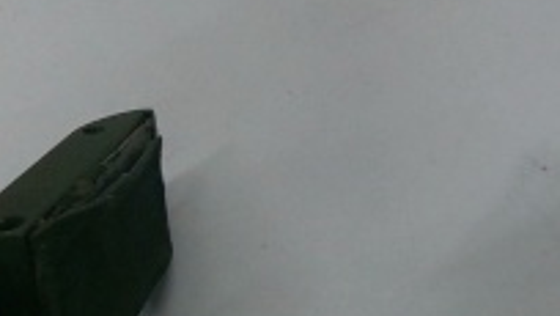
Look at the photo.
Question: What's the depth of point (231, 4) in this frame? (in inches)
Answer: 4.9

Question: Give an estimate of the distance between point (94, 136) and point (297, 42). (in inches)
Answer: 1.9

Question: In terms of depth, which comes first from the camera: point (297, 42) or point (558, 284)?
Answer: point (558, 284)

Question: depth of point (242, 196)
(in inches)
Answer: 4.1

Question: Looking at this photo, what's the depth of point (391, 234)? (in inches)
Answer: 3.9

Question: What's the camera's distance to point (94, 136)? (in inches)
Answer: 3.3

